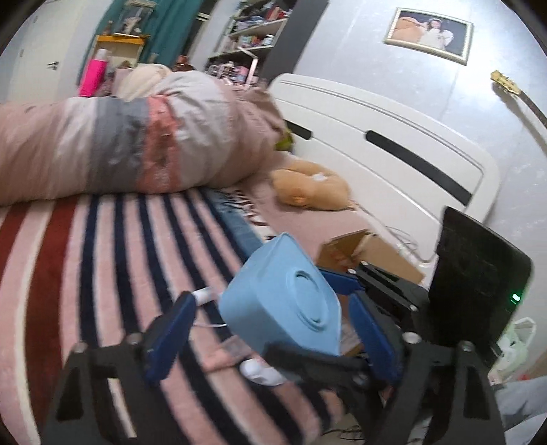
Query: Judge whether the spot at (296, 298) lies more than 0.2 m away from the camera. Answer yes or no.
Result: no
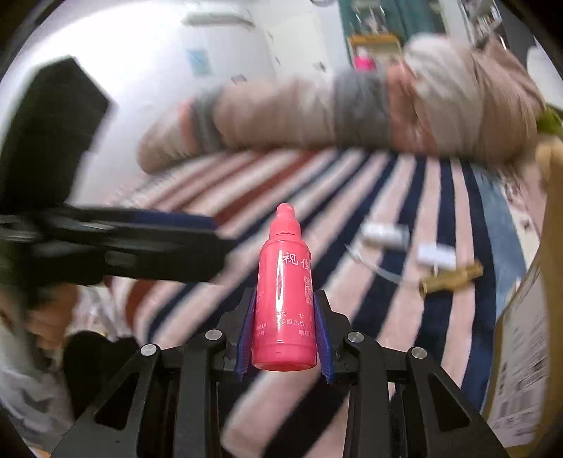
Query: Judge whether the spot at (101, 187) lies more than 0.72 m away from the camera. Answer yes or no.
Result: yes
